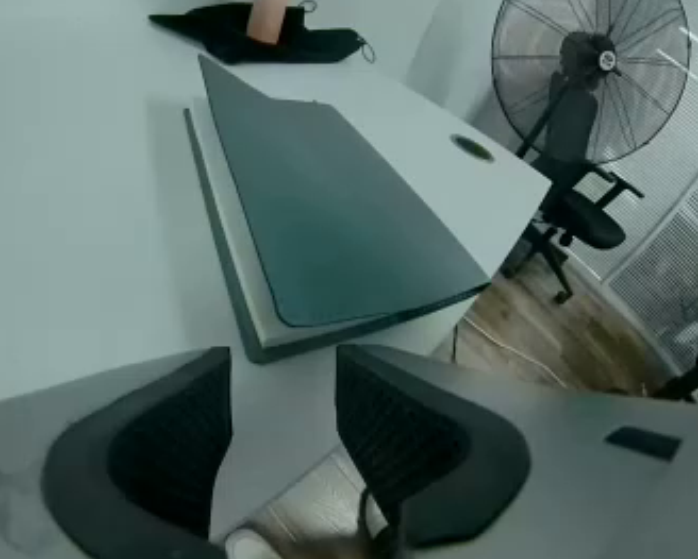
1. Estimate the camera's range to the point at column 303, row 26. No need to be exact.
513 mm
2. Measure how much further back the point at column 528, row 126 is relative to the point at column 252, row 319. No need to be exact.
919 mm
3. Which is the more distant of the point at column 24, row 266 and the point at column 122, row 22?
The point at column 122, row 22
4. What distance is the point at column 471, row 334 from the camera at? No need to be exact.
1278 mm
